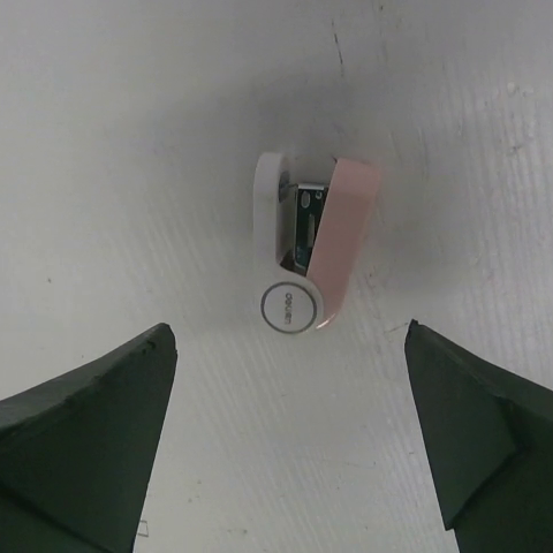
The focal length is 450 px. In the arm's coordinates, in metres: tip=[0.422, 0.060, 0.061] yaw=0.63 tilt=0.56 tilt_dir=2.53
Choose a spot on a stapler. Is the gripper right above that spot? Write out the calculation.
Stapler: at (313, 236)
Spot straight below the gripper: (300, 313)
Error right in the picture: about 0.004 m
Error up in the picture: about 0.028 m
Picture right, in the arm's axes = (cos(yaw), sin(yaw)) = (cos(0.63), sin(0.63)) = (0.808, 0.589)
Picture up, in the arm's axes = (-sin(yaw), cos(yaw)) = (-0.589, 0.808)
Move = error right * picture right + error up * picture up = 0.004 * (0.808, 0.589) + 0.028 * (-0.589, 0.808) = (-0.013, 0.025) m
New position = tip + move = (0.422, 0.060) + (-0.013, 0.025) = (0.409, 0.085) m
Length of the move = sqrt((-0.013)^2 + 0.025^2) = 0.028 m
Lined up (within 0.02 m)? 0.028 >= 0.02, so no
